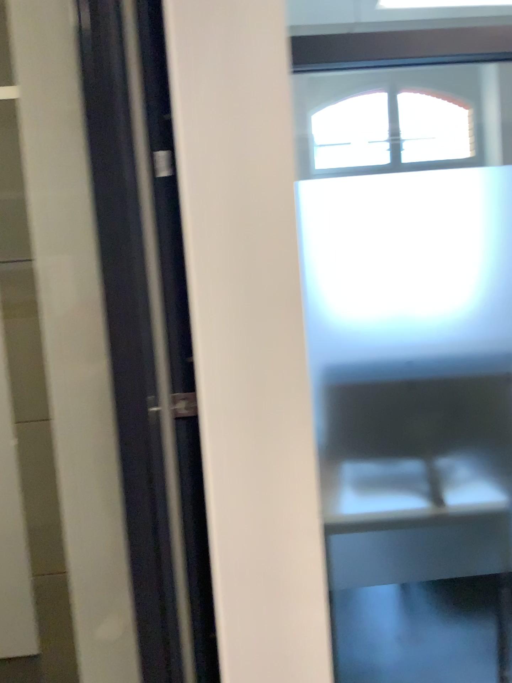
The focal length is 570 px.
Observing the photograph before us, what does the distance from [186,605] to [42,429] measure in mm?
841

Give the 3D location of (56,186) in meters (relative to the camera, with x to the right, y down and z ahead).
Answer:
(-0.42, -0.32, 1.20)

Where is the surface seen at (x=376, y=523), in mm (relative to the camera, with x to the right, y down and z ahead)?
(364, 561, 1740)

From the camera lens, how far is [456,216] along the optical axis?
1662 mm

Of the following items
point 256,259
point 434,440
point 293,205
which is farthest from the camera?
point 434,440

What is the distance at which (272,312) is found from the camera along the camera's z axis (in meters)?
1.23

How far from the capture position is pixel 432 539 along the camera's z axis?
5.70 ft

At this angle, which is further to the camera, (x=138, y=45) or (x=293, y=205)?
(x=293, y=205)

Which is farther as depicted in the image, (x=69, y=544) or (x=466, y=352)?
(x=466, y=352)

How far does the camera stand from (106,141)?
1.08 metres

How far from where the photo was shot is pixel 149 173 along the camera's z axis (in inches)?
47.4

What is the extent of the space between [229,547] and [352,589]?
153 cm

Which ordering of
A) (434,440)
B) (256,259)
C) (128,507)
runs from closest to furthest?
1. (128,507)
2. (256,259)
3. (434,440)

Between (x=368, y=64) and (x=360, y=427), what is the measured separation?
103 cm

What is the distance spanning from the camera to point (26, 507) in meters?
1.85

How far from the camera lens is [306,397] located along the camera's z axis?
1260mm

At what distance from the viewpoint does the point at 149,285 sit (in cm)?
122

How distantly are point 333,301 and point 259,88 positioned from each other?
2.18 feet

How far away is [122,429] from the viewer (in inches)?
44.8

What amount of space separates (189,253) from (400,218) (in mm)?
732

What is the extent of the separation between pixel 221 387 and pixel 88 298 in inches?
13.4

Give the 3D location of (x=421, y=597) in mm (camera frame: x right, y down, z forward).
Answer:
(732, 1150, 2535)

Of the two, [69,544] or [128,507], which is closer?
[128,507]
